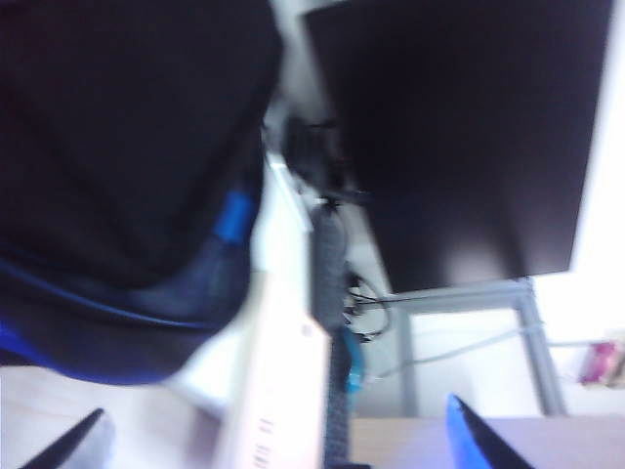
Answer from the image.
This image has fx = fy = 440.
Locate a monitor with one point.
(x=459, y=137)
